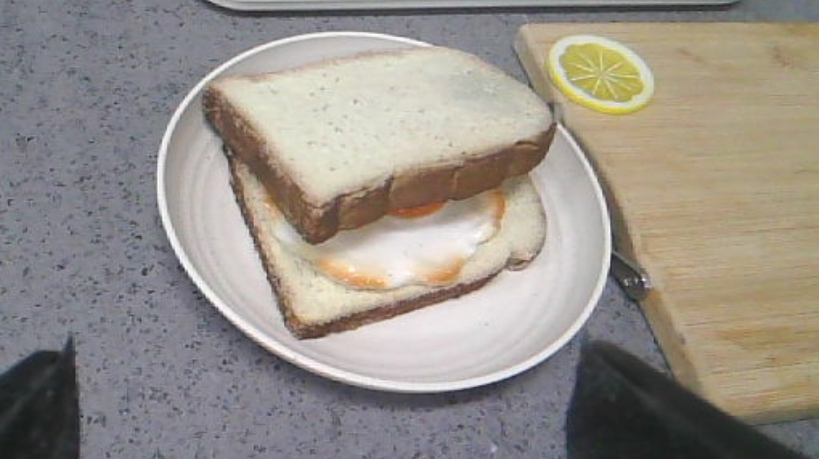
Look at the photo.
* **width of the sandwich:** 0.140 metres
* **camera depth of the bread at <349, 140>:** 0.326 metres
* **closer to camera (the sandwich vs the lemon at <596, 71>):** The sandwich
